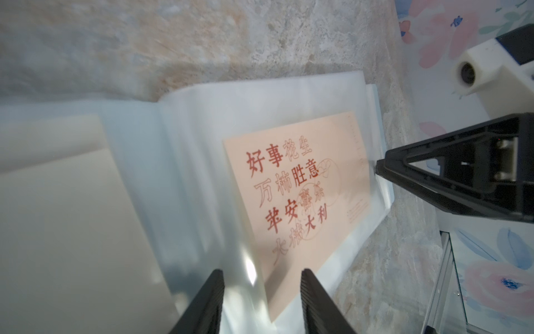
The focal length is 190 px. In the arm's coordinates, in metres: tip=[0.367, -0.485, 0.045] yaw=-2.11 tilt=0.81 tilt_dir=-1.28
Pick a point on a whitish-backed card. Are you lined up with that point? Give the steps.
Whitish-backed card: at (301, 165)
Going straight down, the gripper lands at: (259, 273)
Offset right in the image ≈ 0.034 m
Offset up in the image ≈ 0.055 m
Image right, in the arm's axes = (cos(yaw), sin(yaw)) = (cos(-2.11), sin(-2.11)) = (-0.513, -0.858)
Image up, in the arm's axes = (-sin(yaw), cos(yaw)) = (0.858, -0.513)
Move = offset right · image right + offset up · image up = 0.034 · (-0.513, -0.858) + 0.055 · (0.858, -0.513) = (0.030, -0.057) m
Target = tip + move = (0.367, -0.485) + (0.030, -0.057) = (0.397, -0.542) m
Length of the move = √(0.030² + (-0.057)²) = 0.064 m
Lined up (within 0.02 m)? 0.064 ≥ 0.02, so no
